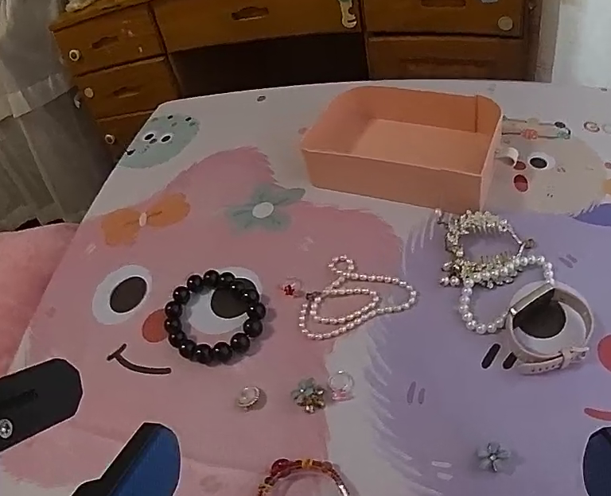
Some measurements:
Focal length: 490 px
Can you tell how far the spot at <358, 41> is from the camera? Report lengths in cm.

It's roughly 106.9 cm from the lens.

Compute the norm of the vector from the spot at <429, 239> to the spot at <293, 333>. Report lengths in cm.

I'd say 14.1 cm.

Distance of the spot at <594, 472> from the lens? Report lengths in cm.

The depth is 8.9 cm.

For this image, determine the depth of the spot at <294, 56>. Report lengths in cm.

That's 122.4 cm.

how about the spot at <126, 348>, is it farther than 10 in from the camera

yes

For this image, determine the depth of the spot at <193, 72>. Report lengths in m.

It's 1.261 m away.

